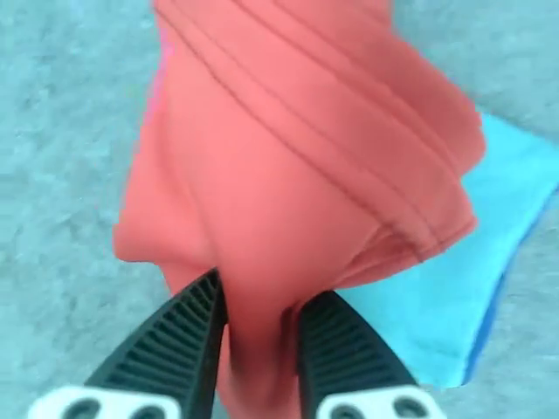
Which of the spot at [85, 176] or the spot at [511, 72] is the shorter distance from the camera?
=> spot at [85, 176]
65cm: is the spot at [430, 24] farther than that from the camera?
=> no
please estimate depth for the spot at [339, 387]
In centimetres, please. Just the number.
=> 8.3
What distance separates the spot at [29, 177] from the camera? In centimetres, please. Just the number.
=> 24.8
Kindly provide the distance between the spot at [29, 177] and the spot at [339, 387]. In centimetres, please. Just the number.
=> 24.6
